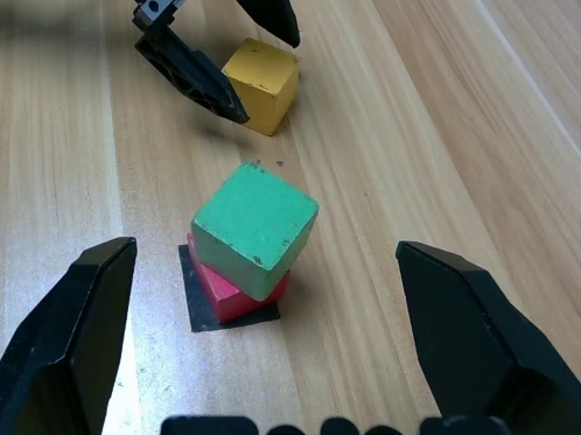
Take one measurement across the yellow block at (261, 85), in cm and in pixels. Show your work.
True size ≈ 5.0 cm
Edge pixels: (224, 67), (291, 101)
Apparent size = sqrt((291 - 224)^2 + (101 - 67)^2) = 75 px
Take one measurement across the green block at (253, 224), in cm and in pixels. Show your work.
True size ≈ 5.1 cm
Edge pixels: (219, 273), (284, 182)
Apparent size = sqrt((284 - 219)^2 + (273 - 182)^2) = 112 px
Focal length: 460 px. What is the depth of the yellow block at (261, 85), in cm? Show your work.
Depth = focal length * true size / apparent size = 460 * 5.0 / 75 = 30.7 cm
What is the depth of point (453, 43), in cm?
35.7
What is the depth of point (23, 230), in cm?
27.7
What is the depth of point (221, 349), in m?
0.24
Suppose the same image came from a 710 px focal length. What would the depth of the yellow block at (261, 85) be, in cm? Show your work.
Depth = focal length * true size / apparent size = 710 * 5.0 / 75 = 47.3 cm
